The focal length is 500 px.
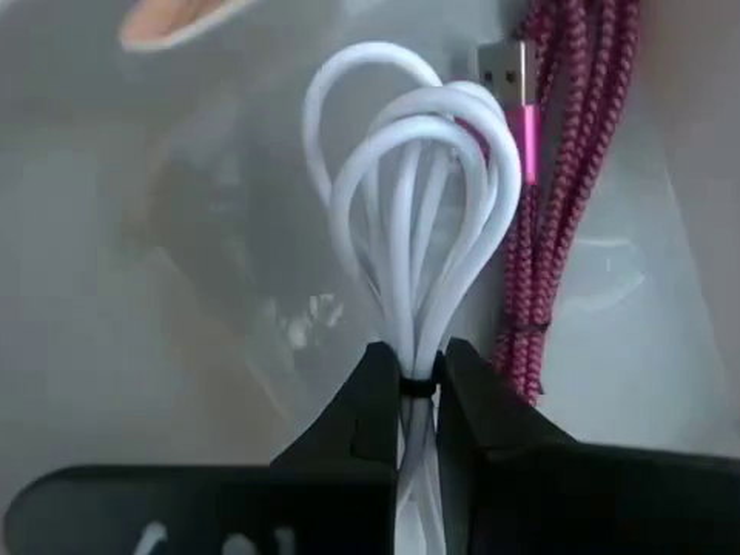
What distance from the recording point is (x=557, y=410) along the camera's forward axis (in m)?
0.161

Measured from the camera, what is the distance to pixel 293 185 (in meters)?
0.132

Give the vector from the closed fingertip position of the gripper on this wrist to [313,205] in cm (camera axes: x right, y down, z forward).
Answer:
(-2.1, -3.9, 2.5)

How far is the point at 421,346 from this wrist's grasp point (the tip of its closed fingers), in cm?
1.0

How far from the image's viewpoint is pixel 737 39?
12.7cm

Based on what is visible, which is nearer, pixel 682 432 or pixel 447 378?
pixel 447 378

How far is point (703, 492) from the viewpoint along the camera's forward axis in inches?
1.38

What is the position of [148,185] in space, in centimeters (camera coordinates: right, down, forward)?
(-5.7, -2.4, 12.7)

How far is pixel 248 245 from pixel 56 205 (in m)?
0.050

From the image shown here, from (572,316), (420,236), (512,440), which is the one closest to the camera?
(512,440)

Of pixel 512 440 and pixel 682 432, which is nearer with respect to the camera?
pixel 512 440

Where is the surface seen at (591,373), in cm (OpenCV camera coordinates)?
(6.9, 3.0, 16.0)

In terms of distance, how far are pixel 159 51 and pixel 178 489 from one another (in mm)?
115

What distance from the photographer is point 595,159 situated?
0.130 metres

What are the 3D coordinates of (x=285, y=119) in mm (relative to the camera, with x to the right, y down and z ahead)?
(-22, -40, 128)

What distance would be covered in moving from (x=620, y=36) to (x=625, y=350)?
9.1cm

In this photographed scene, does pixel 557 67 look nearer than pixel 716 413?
Yes

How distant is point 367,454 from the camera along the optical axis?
61 millimetres

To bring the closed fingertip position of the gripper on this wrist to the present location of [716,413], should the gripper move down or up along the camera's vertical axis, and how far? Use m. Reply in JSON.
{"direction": "down", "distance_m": 0.025}

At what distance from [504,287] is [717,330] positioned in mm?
76

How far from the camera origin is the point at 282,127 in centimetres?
12.8

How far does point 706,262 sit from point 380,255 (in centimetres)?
11.1

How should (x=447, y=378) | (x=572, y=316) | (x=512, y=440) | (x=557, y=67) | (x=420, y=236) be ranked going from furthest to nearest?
(x=572, y=316) > (x=557, y=67) > (x=420, y=236) > (x=447, y=378) > (x=512, y=440)

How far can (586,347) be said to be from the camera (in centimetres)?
15.7

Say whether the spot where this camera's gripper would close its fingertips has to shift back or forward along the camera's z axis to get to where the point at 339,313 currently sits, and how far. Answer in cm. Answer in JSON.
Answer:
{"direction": "forward", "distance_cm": 3.3}

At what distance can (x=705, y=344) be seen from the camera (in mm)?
162

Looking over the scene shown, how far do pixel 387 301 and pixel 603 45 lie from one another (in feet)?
0.277
